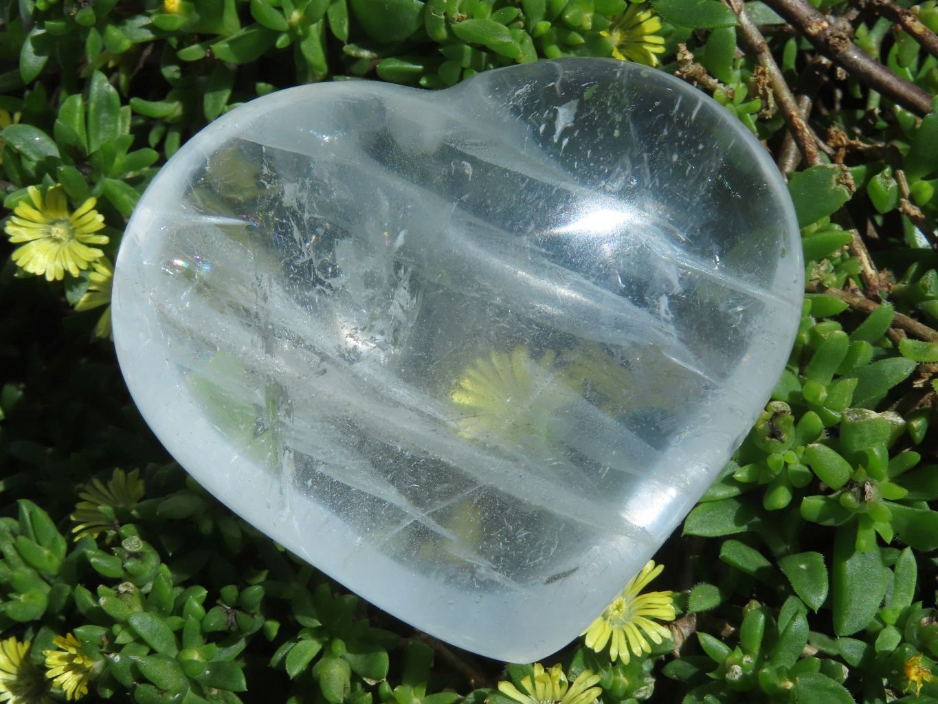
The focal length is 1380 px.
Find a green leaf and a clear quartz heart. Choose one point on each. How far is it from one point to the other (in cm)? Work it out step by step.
Green leaf: at (855, 583), depth ≈ 20.5 cm
Clear quartz heart: at (465, 331), depth ≈ 18.0 cm
Offset in the image plane ≈ 6.9 cm
Depth offset = 20.5 − 18.0 = 2.5 cm
Distance = √(offset in the image plane² + depth offset²) = √(6.9² + 2.5²) = 7.3 cm
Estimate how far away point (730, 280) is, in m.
0.185
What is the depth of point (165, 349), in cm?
18.1
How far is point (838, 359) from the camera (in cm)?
20.8
